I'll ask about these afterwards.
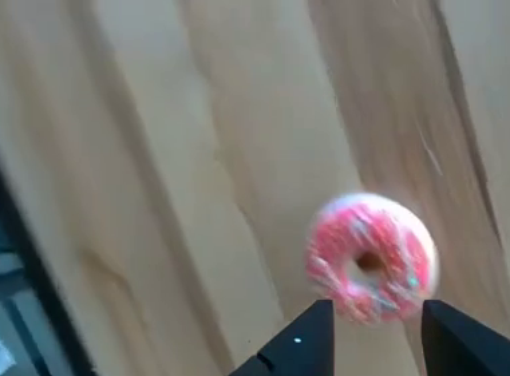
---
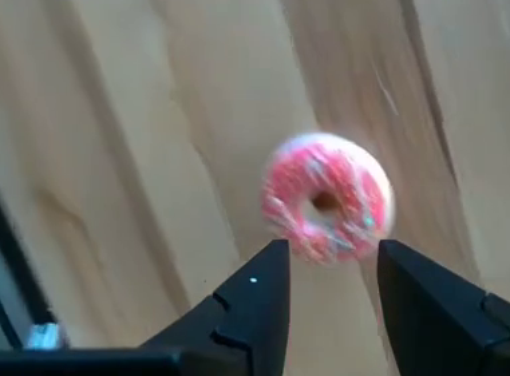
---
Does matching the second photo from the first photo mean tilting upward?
no
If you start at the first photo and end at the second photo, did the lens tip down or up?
down
